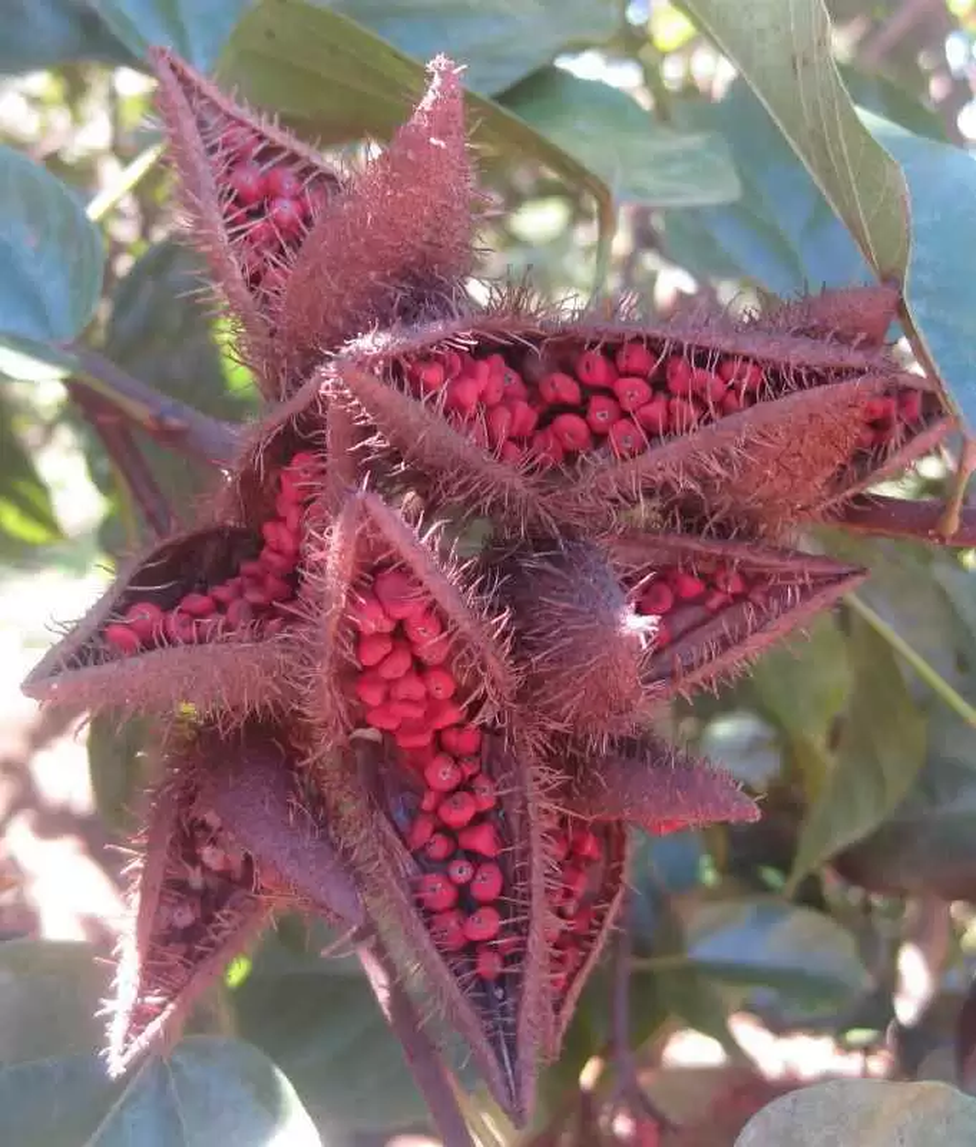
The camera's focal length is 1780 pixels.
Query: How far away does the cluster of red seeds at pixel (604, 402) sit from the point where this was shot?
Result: 14.9 centimetres
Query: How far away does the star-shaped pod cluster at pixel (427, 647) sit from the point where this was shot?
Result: 13.7 centimetres
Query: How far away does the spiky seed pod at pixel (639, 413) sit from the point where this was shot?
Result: 15.0 centimetres
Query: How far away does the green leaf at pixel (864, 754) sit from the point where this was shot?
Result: 22.7 centimetres
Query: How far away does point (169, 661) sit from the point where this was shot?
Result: 13.7 centimetres
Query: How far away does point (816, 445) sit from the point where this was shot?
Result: 15.1 centimetres
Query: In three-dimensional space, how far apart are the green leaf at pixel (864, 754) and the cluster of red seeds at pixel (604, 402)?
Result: 9.5 centimetres
